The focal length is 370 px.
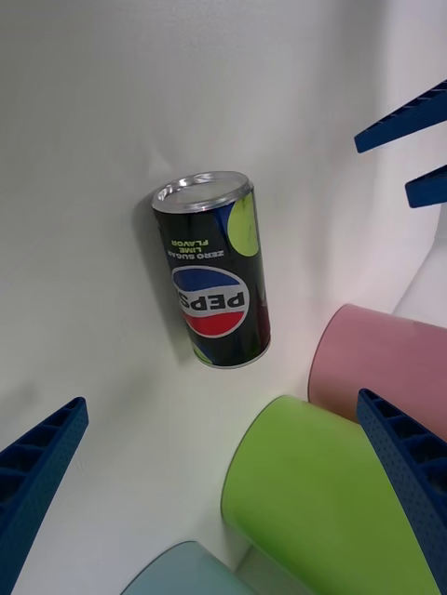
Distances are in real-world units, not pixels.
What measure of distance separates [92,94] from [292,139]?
175mm

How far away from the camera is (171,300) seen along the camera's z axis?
22.8 cm

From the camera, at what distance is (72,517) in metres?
0.209

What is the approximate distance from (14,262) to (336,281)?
1.190 feet

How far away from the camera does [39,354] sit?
0.169m

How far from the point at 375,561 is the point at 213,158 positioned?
30.3 centimetres

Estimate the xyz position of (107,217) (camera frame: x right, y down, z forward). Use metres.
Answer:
(-0.055, -0.041, 0.178)

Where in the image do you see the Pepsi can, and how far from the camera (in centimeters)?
[212,271], 18.2 centimeters

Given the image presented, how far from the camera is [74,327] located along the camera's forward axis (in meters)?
0.180

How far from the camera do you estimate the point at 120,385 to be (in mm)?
212

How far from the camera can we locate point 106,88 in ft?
0.527

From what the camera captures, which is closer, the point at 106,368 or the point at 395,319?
the point at 106,368

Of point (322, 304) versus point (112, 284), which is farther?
point (322, 304)

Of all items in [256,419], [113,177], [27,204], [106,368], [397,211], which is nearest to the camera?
[27,204]

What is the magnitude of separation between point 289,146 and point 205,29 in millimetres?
113

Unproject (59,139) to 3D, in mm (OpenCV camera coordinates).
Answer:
(-67, -67, 151)

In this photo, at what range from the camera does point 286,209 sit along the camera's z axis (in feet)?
1.002

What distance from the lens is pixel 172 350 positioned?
241 millimetres
